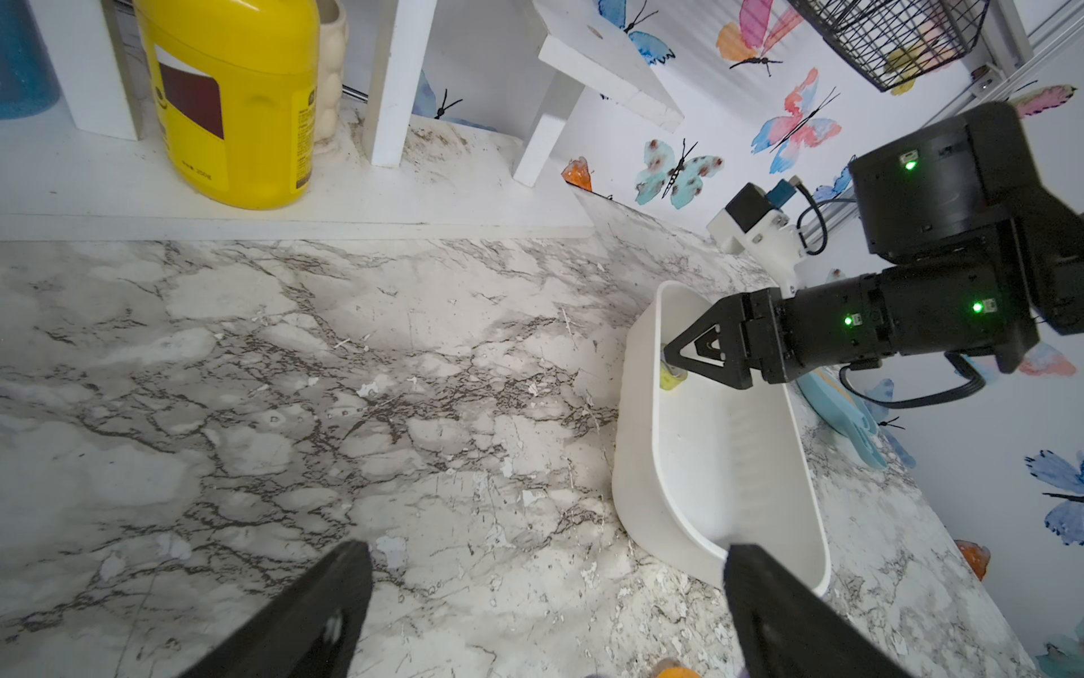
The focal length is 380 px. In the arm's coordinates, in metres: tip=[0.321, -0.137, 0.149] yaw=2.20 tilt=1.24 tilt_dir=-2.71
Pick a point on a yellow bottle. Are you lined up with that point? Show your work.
Yellow bottle: pixel (231, 52)
Where the gripper would land if it went straight down: (412, 629)
Error right in the image ≈ -0.152 m
Error up in the image ≈ 0.184 m
Image right, in the arm's axes = (cos(yaw), sin(yaw)) = (cos(2.20), sin(2.20)) = (-0.589, 0.808)
Image up, in the arm's axes = (-sin(yaw), cos(yaw)) = (-0.808, -0.589)
Move = error right · image right + error up · image up = -0.152 · (-0.589, 0.808) + 0.184 · (-0.808, -0.589) = (-0.059, -0.231) m
Goal = tip + move = (0.321, -0.137) + (-0.059, -0.231) = (0.262, -0.368) m
Distance to move = √((-0.059)² + (-0.231)²) = 0.238 m
Lined up (within 0.02 m)? 0.238 ≥ 0.02, so no
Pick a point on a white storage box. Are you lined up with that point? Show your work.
White storage box: pixel (713, 486)
Where the gripper would land if it went straight down: (412, 629)
Error right in the image ≈ 0.238 m
Error up in the image ≈ 0.109 m
Image right, in the arm's axes = (cos(yaw), sin(yaw)) = (cos(2.20), sin(2.20)) = (-0.589, 0.808)
Image up, in the arm's axes = (-sin(yaw), cos(yaw)) = (-0.808, -0.589)
Move = error right · image right + error up · image up = 0.238 · (-0.589, 0.808) + 0.109 · (-0.808, -0.589) = (-0.228, 0.128) m
Goal = tip + move = (0.321, -0.137) + (-0.228, 0.128) = (0.093, -0.009) m
Distance to move = √((-0.228)² + 0.128²) = 0.261 m
Lined up (within 0.02 m)? 0.261 ≥ 0.02, so no
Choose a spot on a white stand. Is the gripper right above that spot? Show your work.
White stand: pixel (381, 142)
Where the gripper would land if it went straight down: (412, 629)
Error right in the image ≈ -0.103 m
Error up in the image ≈ 0.290 m
Image right, in the arm's axes = (cos(yaw), sin(yaw)) = (cos(2.20), sin(2.20)) = (-0.589, 0.808)
Image up, in the arm's axes = (-sin(yaw), cos(yaw)) = (-0.808, -0.589)
Move = error right · image right + error up · image up = -0.103 · (-0.589, 0.808) + 0.290 · (-0.808, -0.589) = (-0.174, -0.254) m
Goal = tip + move = (0.321, -0.137) + (-0.174, -0.254) = (0.147, -0.391) m
Distance to move = √((-0.174)² + (-0.254)²) = 0.308 m
Lined up (within 0.02 m)? 0.308 ≥ 0.02, so no
